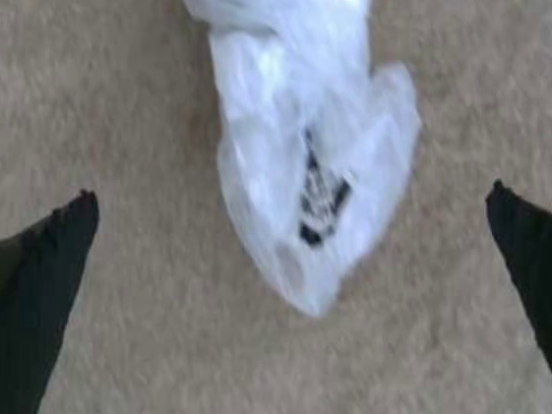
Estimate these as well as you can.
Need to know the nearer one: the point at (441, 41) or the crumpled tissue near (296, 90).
It's the crumpled tissue near (296, 90).
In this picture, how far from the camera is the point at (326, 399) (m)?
Roughly 0.202 meters from the viewpoint.
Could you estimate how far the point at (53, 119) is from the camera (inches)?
Roughly 7.0 inches.
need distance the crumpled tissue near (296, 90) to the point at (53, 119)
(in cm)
Straight line: 9.6 centimeters.
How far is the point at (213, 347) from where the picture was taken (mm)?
Estimated at 193 millimeters.
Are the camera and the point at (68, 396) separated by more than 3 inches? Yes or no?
yes
